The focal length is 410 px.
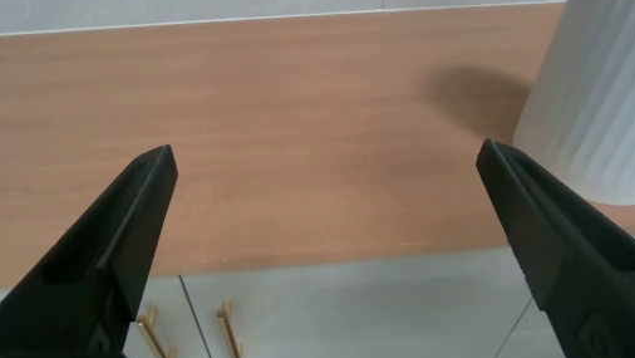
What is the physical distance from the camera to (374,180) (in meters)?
0.431

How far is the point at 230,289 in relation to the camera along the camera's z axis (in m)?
0.381

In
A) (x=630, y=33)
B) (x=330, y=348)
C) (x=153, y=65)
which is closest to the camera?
(x=630, y=33)

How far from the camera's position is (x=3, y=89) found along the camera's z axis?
581 millimetres

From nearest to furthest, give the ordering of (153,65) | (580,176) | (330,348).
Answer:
(580,176) < (330,348) < (153,65)

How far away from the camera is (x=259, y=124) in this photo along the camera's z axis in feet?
1.668

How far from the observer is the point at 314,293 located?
405 millimetres

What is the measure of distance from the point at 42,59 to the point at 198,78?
29.6 centimetres

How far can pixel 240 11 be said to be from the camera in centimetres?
78.6

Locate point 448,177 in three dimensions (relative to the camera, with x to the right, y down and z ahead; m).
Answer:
(0.136, -0.001, 0.433)

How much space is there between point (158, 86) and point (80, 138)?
146 millimetres

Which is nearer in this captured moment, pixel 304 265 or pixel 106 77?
pixel 304 265

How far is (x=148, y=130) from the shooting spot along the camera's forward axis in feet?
1.635

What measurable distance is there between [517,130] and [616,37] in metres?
0.146

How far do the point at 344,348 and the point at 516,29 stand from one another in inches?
25.05

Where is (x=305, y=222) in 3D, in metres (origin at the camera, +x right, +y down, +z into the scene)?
(-0.012, 0.041, 0.384)

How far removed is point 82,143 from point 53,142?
0.125ft

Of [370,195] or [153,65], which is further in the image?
[153,65]

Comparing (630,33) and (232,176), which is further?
(232,176)

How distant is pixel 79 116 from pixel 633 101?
603mm

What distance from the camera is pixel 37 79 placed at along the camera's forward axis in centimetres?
60.5

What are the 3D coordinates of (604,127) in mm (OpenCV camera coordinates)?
(252, -45, 367)

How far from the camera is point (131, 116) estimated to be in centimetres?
52.4
